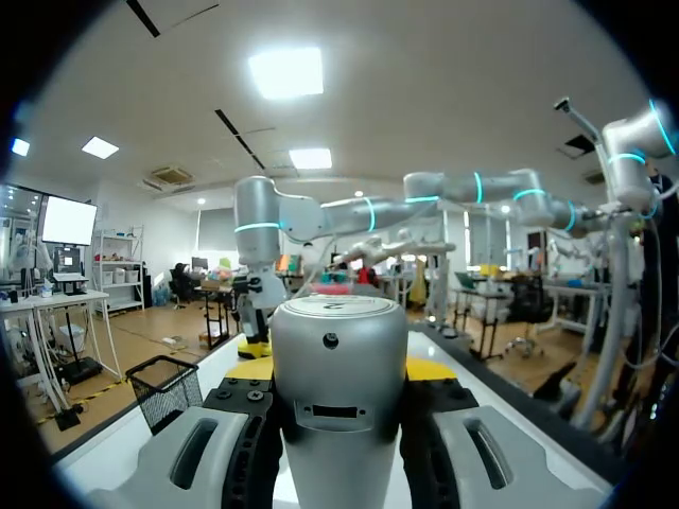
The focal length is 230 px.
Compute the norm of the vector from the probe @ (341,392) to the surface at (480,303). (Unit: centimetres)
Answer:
Around 432.5cm.
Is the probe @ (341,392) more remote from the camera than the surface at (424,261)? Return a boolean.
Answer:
False
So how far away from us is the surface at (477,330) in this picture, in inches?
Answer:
Around 108.6in.
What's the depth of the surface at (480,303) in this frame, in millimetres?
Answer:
Around 3541mm.
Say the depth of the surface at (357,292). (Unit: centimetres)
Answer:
Around 187.5cm.
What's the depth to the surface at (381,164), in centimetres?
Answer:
Around 344.5cm.
